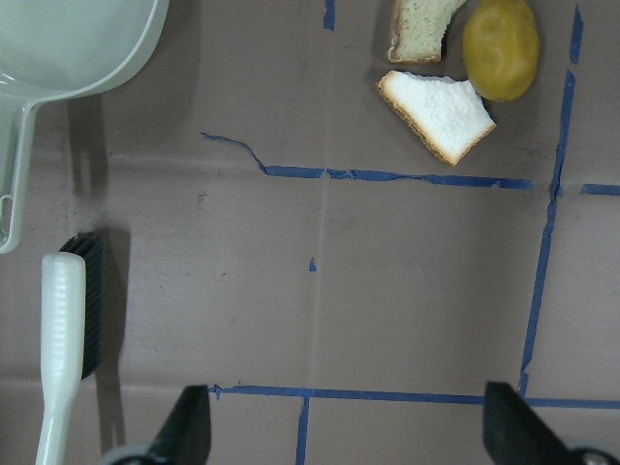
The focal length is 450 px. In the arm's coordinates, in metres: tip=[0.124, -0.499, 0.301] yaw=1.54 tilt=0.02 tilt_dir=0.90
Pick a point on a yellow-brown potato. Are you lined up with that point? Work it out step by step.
Yellow-brown potato: pixel (499, 46)
Spot straight below the gripper: (319, 252)
Error right in the picture ~ 0.157 m
Error up in the picture ~ 0.184 m
Picture right, in the arm's axes = (cos(yaw), sin(yaw)) = (cos(1.54), sin(1.54)) = (0.031, 1.000)
Picture up, in the arm's axes = (-sin(yaw), cos(yaw)) = (-1.000, 0.031)
Move = error right * picture right + error up * picture up = 0.157 * (0.031, 1.000) + 0.184 * (-1.000, 0.031) = (-0.179, 0.163) m
Goal = tip + move = (0.124, -0.499) + (-0.179, 0.163) = (-0.055, -0.336) m
Length of the move = sqrt((-0.179)**2 + 0.163**2) = 0.242 m
Lined up (within 0.02 m)? 0.242 >= 0.02, so no
